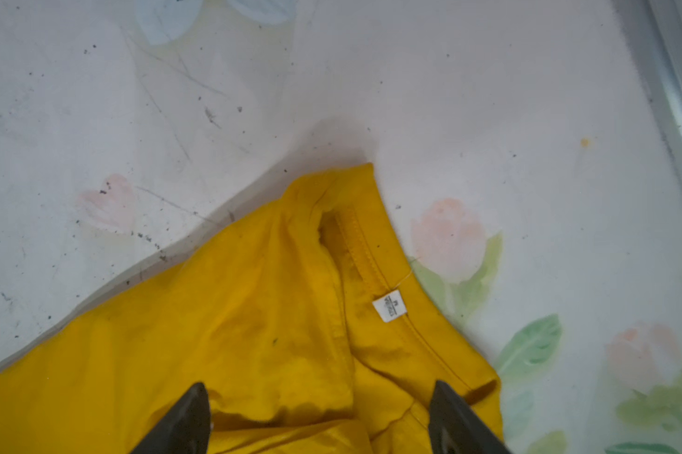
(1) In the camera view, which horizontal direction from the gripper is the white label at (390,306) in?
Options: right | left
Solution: right
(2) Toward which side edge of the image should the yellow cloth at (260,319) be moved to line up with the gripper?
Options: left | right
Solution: right
